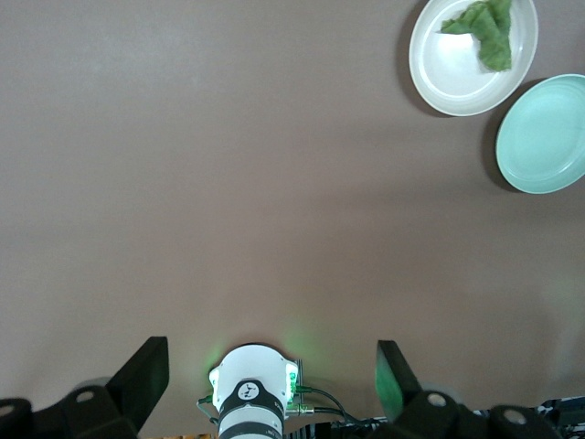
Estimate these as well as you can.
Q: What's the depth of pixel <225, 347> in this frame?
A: 724 mm
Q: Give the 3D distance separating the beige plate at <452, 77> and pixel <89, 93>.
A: 571 mm
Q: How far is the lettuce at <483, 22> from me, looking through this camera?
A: 517 mm
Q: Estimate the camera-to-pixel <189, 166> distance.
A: 590 mm
